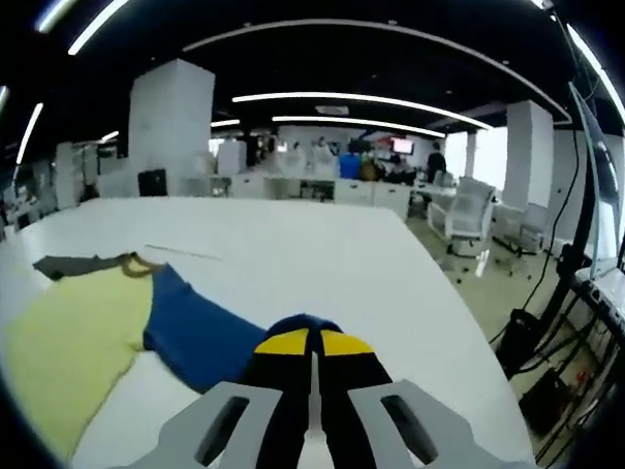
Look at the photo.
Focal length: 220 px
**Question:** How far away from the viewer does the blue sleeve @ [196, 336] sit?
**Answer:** About 22.8 cm

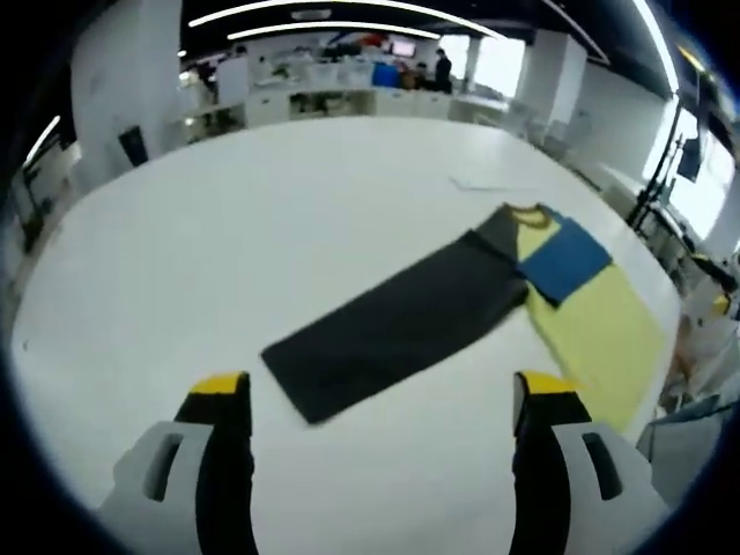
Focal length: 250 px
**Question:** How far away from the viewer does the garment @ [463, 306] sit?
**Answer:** About 26.5 cm

